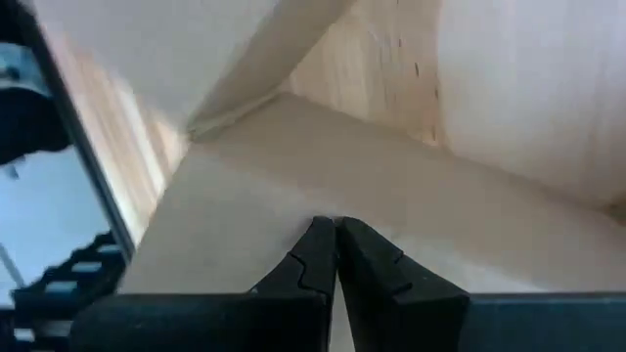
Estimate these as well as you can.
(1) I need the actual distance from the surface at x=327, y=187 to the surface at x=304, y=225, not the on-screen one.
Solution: 1.8 centimeters
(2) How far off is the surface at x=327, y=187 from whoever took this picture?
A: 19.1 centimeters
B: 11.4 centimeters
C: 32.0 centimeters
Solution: B
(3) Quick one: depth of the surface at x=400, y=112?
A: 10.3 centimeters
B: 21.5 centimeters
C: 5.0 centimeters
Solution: B
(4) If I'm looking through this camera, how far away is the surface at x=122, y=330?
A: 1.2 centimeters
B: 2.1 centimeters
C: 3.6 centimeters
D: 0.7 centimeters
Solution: C
